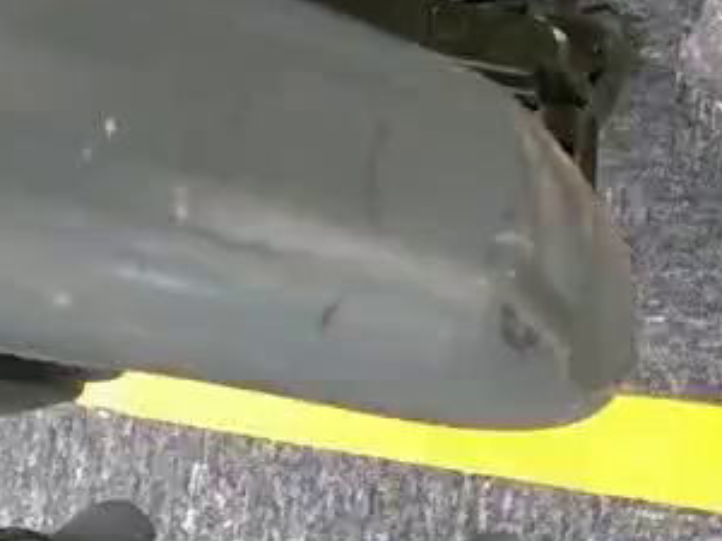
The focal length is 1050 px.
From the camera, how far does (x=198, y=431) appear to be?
28.58 inches

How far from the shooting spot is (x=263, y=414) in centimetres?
71.3

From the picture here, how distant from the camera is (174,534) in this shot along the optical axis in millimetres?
714

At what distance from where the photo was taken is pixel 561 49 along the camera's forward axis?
10.06 inches

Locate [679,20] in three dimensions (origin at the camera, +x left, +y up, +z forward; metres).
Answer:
(-0.195, 0.155, 0.672)

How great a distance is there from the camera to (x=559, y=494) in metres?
0.636

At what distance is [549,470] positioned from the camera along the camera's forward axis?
0.641 m

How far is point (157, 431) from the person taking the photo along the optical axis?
736 millimetres

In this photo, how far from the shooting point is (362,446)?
686 millimetres

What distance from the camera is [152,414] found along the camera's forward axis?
2.428ft
